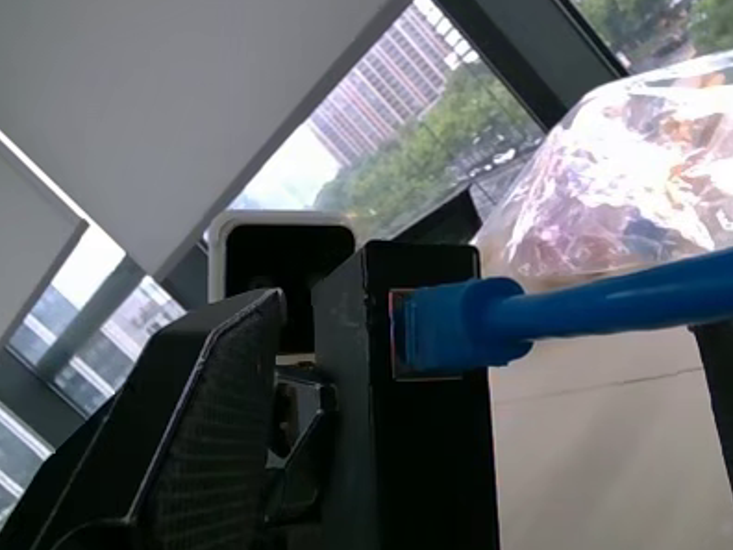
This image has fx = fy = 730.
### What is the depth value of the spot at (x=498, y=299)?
Its depth is about 90mm.

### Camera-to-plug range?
Around 96mm.

